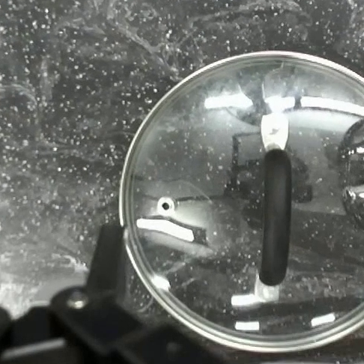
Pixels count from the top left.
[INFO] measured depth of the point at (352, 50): 30 centimetres
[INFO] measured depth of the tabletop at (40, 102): 32 centimetres
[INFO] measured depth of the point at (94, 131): 32 centimetres
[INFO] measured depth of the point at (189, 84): 31 centimetres
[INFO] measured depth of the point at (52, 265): 33 centimetres
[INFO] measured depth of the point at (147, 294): 33 centimetres
